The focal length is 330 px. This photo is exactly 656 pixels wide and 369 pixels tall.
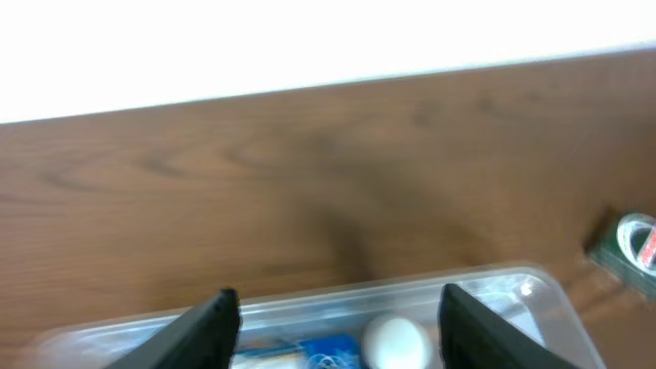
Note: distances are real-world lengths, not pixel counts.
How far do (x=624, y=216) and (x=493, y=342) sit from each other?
1.190ft

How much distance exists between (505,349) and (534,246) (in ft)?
1.06

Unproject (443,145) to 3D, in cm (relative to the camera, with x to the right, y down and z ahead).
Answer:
(13.8, -4.9, 40.7)

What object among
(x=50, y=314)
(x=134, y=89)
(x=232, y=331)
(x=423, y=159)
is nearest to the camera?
(x=232, y=331)

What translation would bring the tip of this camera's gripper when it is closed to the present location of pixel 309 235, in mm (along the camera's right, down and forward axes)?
(-21, 17, 246)

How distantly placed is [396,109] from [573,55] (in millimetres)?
308

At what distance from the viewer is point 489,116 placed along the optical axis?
434mm

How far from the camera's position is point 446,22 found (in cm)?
42.0

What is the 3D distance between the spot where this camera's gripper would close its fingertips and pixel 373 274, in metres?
0.23

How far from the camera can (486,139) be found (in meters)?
0.41

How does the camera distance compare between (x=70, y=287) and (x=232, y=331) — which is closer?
(x=232, y=331)

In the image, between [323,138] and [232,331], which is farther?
[323,138]

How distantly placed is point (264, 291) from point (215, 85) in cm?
27.8

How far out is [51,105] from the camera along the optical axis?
0.42m

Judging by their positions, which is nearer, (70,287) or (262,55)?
(70,287)

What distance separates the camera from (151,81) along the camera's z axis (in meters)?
0.41

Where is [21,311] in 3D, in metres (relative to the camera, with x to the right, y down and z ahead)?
(-0.282, 0.115, 0.301)

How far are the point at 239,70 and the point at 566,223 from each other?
0.42 meters

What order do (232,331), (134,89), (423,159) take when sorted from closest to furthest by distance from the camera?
1. (232,331)
2. (423,159)
3. (134,89)

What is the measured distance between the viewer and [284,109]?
0.44 metres

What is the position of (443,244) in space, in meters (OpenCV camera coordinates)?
(0.114, 0.060, 0.335)

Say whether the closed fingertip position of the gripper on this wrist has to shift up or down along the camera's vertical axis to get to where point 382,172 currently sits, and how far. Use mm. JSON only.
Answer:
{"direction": "up", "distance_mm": 48}

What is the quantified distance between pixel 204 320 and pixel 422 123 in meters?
0.40

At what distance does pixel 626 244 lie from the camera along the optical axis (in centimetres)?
30.6

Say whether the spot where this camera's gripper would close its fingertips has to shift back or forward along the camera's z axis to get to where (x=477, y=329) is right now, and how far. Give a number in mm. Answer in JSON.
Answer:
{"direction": "back", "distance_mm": 22}

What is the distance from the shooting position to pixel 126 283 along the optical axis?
1.032 ft

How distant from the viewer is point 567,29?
463 millimetres
